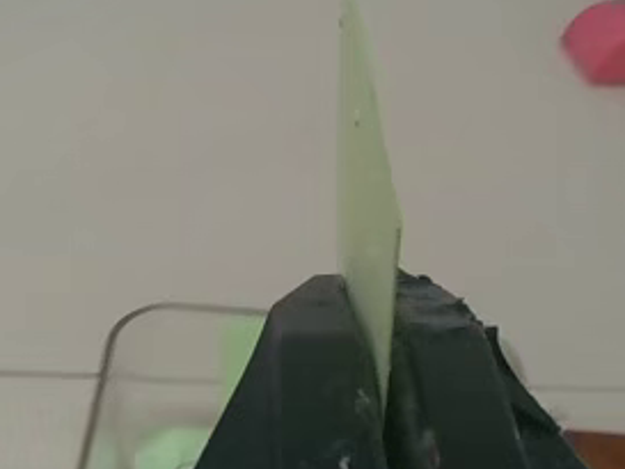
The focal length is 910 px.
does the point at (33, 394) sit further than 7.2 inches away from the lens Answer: yes
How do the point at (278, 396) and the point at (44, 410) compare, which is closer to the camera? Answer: point at (278, 396)
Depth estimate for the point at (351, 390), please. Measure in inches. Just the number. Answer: 2.7
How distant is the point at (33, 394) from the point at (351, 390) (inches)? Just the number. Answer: 8.4
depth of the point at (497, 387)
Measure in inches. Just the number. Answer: 2.8
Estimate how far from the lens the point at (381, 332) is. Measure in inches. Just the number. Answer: 3.0
